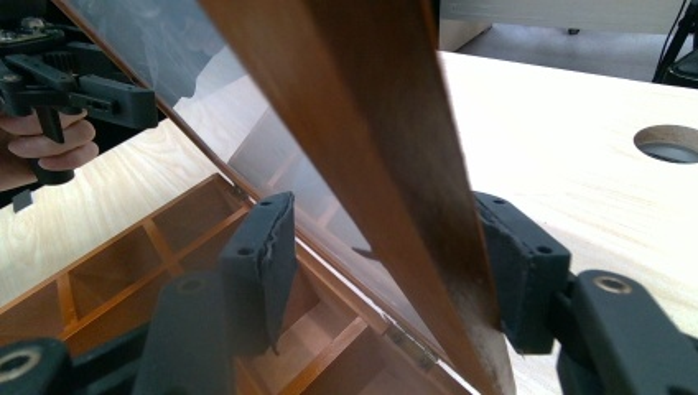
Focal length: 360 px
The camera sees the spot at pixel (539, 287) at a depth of 7 centimeters.
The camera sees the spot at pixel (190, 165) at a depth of 43 centimeters.
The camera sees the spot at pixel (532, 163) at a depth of 30 centimeters.
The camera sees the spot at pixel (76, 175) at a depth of 49 centimeters.
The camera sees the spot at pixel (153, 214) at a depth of 28 centimeters.
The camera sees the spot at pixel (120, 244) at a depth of 27 centimeters.
